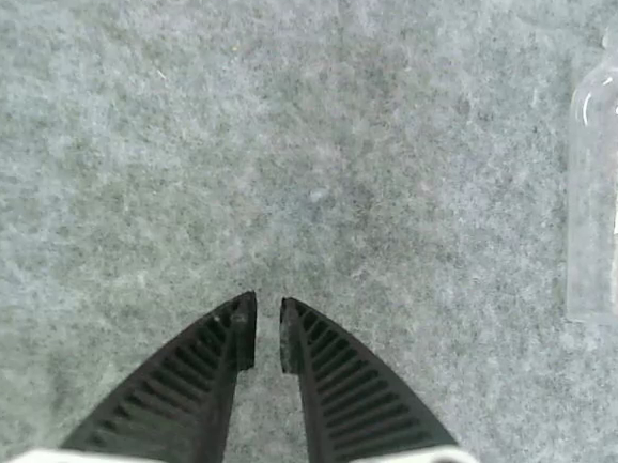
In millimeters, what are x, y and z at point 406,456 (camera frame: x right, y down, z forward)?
(16, 36, 78)

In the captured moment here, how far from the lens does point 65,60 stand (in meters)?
0.14

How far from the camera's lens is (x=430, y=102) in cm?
17.2

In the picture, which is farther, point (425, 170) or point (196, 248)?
point (425, 170)

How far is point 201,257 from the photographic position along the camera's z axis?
140mm

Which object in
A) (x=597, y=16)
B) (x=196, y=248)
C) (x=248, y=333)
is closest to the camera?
(x=248, y=333)

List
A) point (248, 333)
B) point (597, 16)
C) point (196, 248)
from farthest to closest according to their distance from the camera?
point (597, 16) > point (196, 248) > point (248, 333)

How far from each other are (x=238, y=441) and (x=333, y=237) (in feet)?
0.22

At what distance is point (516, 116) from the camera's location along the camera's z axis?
18.3 centimetres

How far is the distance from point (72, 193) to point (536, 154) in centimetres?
16.1

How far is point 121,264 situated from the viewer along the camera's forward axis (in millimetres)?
132

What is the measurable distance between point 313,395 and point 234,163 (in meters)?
0.08

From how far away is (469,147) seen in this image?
17.5 centimetres

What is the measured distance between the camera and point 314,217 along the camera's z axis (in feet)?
0.50

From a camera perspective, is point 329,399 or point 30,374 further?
point 30,374

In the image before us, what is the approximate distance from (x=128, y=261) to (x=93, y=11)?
0.07 m

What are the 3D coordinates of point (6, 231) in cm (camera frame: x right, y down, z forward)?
(-7.8, 0.0, 12.5)

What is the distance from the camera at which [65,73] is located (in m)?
0.13

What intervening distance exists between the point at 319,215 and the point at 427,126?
5.3 centimetres

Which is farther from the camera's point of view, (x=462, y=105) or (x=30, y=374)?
(x=462, y=105)

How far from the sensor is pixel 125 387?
92 millimetres

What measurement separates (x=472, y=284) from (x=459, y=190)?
0.03m

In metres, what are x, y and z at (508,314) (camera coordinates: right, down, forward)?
(0.071, 0.030, 0.171)
